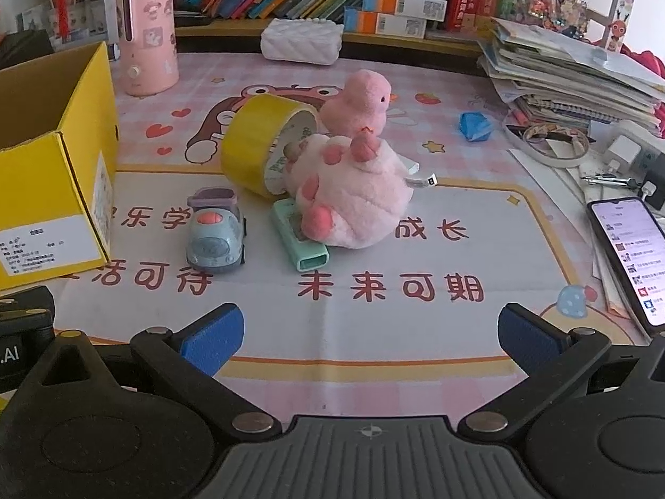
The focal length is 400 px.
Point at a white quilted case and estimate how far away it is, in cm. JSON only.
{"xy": [301, 40], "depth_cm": 55.0}
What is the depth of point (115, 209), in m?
0.30
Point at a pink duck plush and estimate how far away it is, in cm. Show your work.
Position in the image: (359, 101)
Edge pixels: (325, 101), (389, 105)
Size in the image = √((389 − 325)² + (105 − 101)²) = 64 px
Actual size ≈ 6.3 cm
Distance = focal length × actual size ÷ size in the image = 400 × 6.3 ÷ 64 = 39.4 cm
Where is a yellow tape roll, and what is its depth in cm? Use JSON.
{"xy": [256, 147], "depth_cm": 28.3}
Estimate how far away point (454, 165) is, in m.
0.41
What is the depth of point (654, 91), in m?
0.44
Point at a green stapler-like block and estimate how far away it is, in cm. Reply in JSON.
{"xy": [298, 242], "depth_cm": 27.2}
